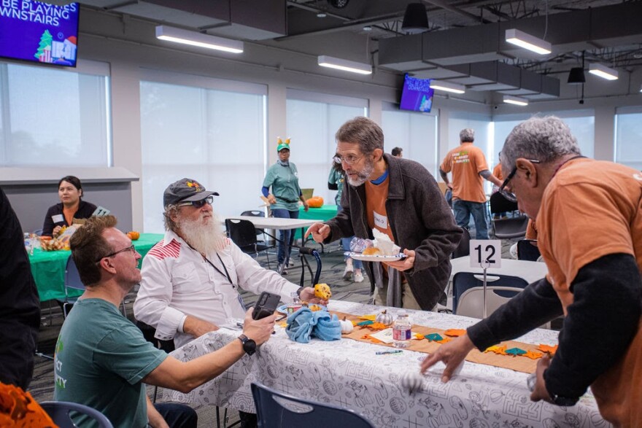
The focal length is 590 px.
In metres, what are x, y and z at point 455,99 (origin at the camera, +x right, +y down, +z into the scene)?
(3.77, -3.20, 16.41)

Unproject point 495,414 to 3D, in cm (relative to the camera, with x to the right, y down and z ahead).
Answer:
(47, 54, 158)

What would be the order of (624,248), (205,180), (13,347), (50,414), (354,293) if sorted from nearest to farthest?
(624,248) → (13,347) → (50,414) → (354,293) → (205,180)

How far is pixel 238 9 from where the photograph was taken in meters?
7.28

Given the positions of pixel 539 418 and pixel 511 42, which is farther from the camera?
pixel 511 42

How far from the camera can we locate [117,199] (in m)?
7.40

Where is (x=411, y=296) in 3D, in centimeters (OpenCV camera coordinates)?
(43, 39, 277)

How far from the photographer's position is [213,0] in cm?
692

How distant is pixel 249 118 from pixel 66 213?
17.4 feet

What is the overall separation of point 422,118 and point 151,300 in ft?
43.5

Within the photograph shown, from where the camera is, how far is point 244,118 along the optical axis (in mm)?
10352

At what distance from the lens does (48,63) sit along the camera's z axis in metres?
7.23

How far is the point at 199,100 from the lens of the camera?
952cm

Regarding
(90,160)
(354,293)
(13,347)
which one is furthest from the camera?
(90,160)

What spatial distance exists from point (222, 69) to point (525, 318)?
29.2 ft

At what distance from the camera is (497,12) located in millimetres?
10320

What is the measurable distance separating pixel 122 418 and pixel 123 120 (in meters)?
7.15

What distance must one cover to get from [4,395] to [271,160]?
9.78 meters

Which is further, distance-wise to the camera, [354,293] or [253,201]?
[253,201]

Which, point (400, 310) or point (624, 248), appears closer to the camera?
point (624, 248)

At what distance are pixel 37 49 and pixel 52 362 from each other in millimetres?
4234

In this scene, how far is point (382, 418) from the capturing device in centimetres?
179

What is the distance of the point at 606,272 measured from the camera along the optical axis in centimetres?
109
